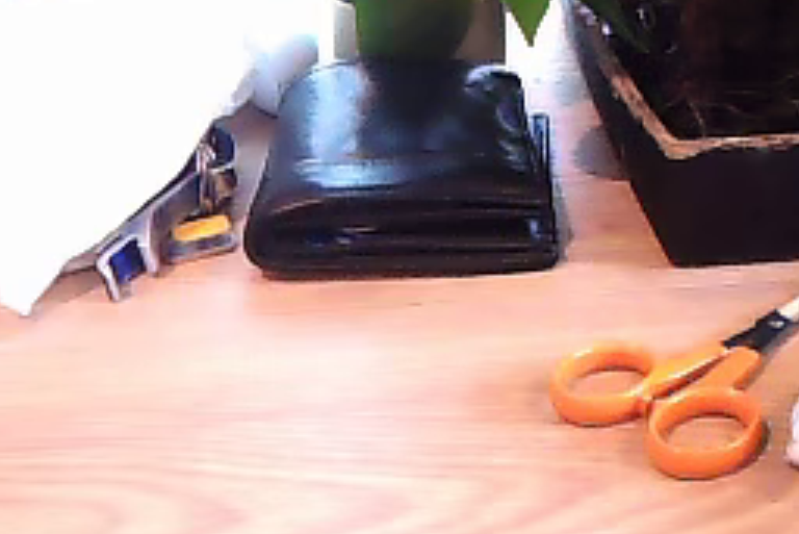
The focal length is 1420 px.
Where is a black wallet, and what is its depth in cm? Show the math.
Pixel: (410, 163)
Edges: (268, 170), (552, 163)
Apparent span = √((552 − 268)² + (170 − 163)²) = 284 px
True span ≈ 8.8 cm
Distance from the camera = focal length × true span ÷ apparent span = 1420 × 8.8 ÷ 284 = 44.0 cm
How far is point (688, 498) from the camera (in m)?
0.333
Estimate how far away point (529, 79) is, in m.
0.537
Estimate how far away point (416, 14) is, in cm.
48.3
